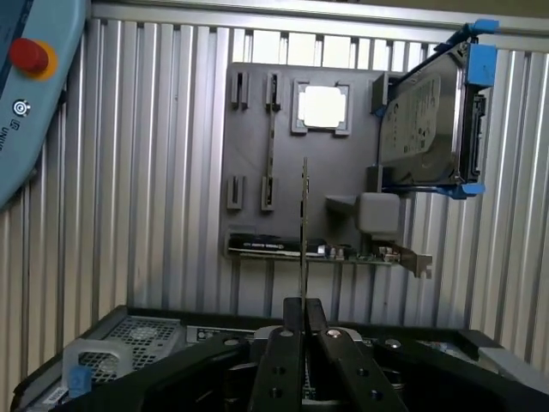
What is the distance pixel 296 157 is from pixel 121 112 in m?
0.201

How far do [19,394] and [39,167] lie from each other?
245mm

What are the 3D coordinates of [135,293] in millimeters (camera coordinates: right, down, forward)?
(-158, 96, 386)

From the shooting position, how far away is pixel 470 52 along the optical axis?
219mm

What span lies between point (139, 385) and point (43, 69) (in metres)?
0.356

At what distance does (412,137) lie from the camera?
29.4 cm

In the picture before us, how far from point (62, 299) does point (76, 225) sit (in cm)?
8.8

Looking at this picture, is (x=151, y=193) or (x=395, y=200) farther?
(x=151, y=193)

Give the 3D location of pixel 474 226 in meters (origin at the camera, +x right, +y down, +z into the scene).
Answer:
(0.236, 0.019, 0.393)

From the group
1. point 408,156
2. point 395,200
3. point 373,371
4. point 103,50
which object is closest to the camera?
point 373,371

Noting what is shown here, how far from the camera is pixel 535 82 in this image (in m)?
0.387

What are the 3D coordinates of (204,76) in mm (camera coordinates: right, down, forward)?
(-77, -148, 375)

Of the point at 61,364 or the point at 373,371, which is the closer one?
the point at 373,371

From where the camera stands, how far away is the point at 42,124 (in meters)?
0.335

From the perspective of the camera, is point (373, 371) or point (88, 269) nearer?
point (373, 371)

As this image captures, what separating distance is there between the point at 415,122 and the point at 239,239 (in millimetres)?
185

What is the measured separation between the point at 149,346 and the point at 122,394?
10.69 inches

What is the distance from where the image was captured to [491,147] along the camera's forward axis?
388 mm

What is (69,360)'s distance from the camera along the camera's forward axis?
0.792ft

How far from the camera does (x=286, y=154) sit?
1.225 feet

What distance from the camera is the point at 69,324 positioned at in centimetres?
38.5

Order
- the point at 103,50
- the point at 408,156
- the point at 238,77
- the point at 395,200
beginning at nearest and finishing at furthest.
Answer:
the point at 395,200 → the point at 408,156 → the point at 238,77 → the point at 103,50

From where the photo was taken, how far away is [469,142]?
22.9cm
